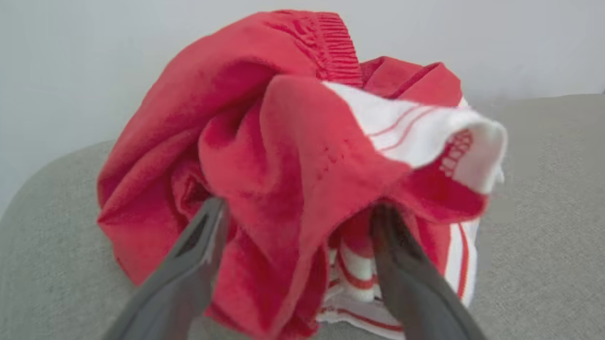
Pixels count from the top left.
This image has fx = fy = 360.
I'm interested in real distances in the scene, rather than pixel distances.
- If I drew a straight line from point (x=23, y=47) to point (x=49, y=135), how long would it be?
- About 10.2 cm apart.
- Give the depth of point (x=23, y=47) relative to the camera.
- I'd estimate 34.7 cm.
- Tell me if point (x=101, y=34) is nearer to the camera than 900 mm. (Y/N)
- Y
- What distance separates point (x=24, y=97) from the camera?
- Estimated at 37.3 cm.
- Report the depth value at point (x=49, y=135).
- It's roughly 40.8 cm from the lens.
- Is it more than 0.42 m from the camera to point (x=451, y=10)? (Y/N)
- Y
